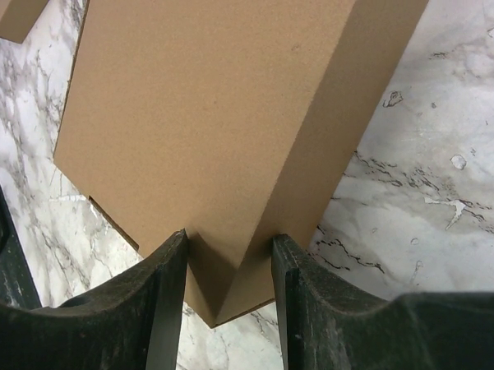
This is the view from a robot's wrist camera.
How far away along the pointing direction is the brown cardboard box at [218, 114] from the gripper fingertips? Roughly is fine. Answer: approximately 4 cm
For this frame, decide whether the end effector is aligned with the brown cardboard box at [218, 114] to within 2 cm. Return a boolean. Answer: false
